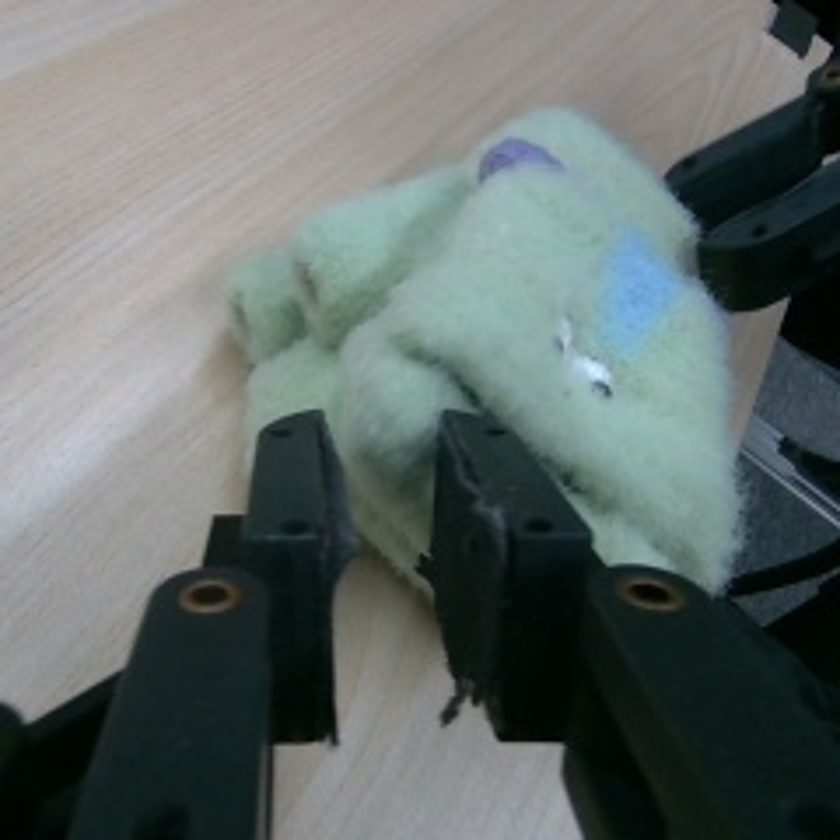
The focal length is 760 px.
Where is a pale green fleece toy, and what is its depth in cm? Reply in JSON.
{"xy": [488, 292], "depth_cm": 10.1}
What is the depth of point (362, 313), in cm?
12.0
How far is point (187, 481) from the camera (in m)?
0.138
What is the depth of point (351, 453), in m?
0.106
